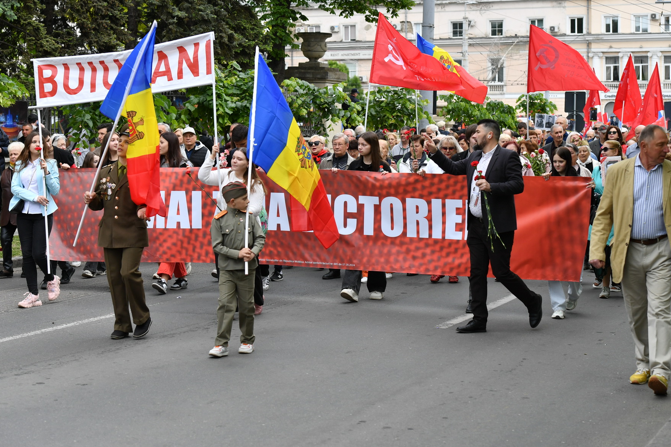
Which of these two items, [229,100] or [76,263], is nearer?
[76,263]

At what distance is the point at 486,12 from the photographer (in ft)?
245

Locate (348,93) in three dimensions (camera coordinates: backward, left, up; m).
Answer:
(-23.55, -0.34, 3.35)

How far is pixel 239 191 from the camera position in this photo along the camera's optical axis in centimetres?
752

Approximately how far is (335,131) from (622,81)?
7274mm

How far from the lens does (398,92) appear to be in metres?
20.7

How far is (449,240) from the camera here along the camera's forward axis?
1020 centimetres

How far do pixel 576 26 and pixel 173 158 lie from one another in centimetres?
6769

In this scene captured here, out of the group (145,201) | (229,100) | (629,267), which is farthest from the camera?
(229,100)

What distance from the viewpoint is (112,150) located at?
981cm

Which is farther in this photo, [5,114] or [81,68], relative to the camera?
[5,114]

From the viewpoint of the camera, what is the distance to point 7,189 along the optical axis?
11.1 metres

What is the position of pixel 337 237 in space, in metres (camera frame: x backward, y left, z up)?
(-9.04, -0.02, -0.14)

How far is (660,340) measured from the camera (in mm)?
6279

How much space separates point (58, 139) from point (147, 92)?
210 inches

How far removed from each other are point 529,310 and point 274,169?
9.05 ft

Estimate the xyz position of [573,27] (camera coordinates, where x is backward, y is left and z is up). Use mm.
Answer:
(-73382, -19189, 15762)

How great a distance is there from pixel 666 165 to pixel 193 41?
5267mm

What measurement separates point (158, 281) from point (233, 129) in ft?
6.95

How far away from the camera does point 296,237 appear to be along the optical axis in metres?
10.7

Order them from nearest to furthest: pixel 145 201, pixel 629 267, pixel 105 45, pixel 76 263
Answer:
pixel 629 267 → pixel 145 201 → pixel 76 263 → pixel 105 45

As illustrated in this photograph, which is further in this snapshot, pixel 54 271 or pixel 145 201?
pixel 54 271

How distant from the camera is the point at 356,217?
416 inches
